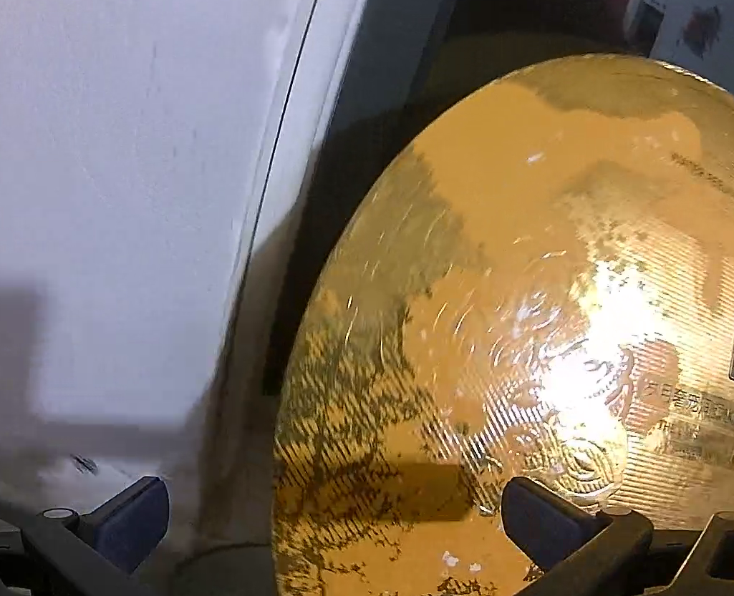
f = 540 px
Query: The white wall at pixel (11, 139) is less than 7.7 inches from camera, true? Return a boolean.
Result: True
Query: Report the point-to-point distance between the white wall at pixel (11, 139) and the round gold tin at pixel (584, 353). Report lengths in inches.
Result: About 8.2 inches
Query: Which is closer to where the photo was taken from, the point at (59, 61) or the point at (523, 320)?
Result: The point at (59, 61)
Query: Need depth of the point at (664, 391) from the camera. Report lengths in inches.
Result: About 7.1 inches
